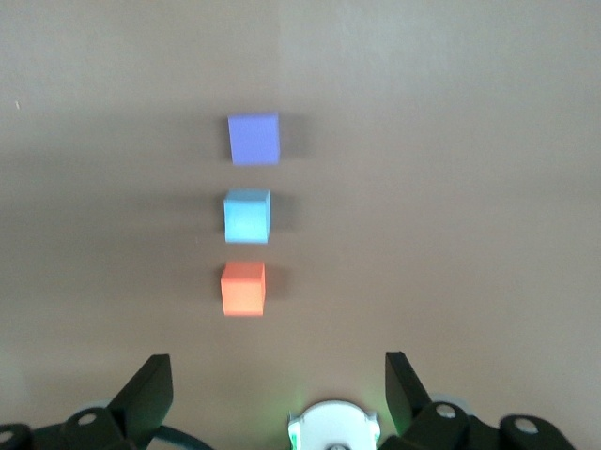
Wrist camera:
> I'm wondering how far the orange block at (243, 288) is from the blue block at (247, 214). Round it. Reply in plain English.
Measured in 3D, the distance from the blue block at (247, 214) to the orange block at (243, 288) is 5 inches.
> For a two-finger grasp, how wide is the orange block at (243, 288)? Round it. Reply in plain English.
A grasp on the orange block at (243, 288) requires a jaw opening of about 3 inches.
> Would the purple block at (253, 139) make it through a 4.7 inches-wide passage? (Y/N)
Y
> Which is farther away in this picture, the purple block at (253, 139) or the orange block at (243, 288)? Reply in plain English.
Between the orange block at (243, 288) and the purple block at (253, 139), the one that lies farther from the camera is the orange block.
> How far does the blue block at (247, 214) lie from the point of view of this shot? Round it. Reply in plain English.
Relative to the camera, the blue block at (247, 214) sits at a depth of 20 inches.
